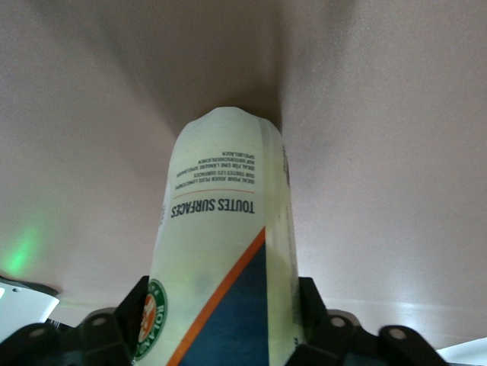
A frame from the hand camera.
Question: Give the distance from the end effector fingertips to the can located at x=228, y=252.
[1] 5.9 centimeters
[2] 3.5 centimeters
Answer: 1

